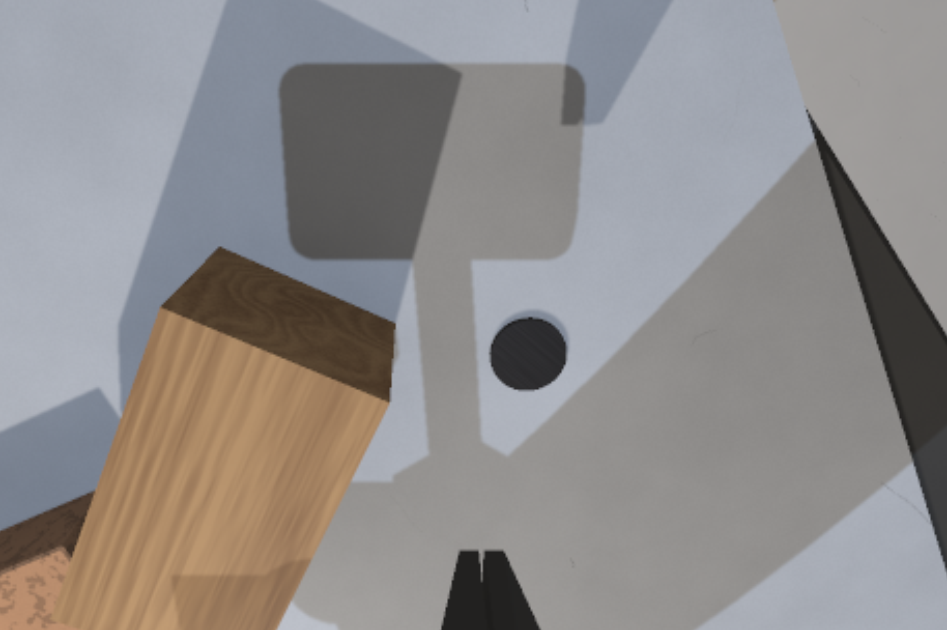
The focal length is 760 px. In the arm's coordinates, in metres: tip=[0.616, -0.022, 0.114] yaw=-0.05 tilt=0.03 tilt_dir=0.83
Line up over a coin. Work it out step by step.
Coin: pixel (527, 353)
Where the gripper would land: (461, 417)
Error right in the image ≈ 0.018 m
Error up in the image ≈ 0.021 m
Image right, in the arm's axes = (cos(yaw), sin(yaw)) = (cos(-0.05), sin(-0.05)) = (0.999, -0.050)
Image up, in the arm's axes = (-sin(yaw), cos(yaw)) = (0.050, 0.999)
Move = error right × image right + error up × image up = 0.018 × (0.999, -0.050) + 0.021 × (0.050, 0.999) = (0.019, 0.020) m
New position = tip + move = (0.616, -0.022) + (0.019, 0.020) = (0.635, -0.002) m
Length of the move = √(0.019² + 0.020²) = 0.028 m
Lined up already (within 0.02 m)? 0.028 ≥ 0.02, so no
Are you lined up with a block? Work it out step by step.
Block: pixel (226, 465)
Where the gripper would land: (461, 417)
Error right in the image ≈ -0.054 m
Error up in the image ≈ 0.013 m, ignoring height (the point only appears below the landing spot because of the viewpoint)
Image right, in the arm's axes = (cos(yaw), sin(yaw)) = (cos(-0.05), sin(-0.05)) = (0.999, -0.050)
Image up, in the arm's axes = (-sin(yaw), cos(yaw)) = (0.050, 0.999)
Move = error right × image right + error up × image up = -0.054 × (0.999, -0.050) + 0.013 × (0.050, 0.999) = (-0.053, 0.016) m
New position = tip + move = (0.616, -0.022) + (-0.053, 0.016) = (0.563, -0.006) m
Length of the move = √((-0.053)² + 0.016²) = 0.055 m
Lined up (within 0.02 m)? 0.055 ≥ 0.02, so no
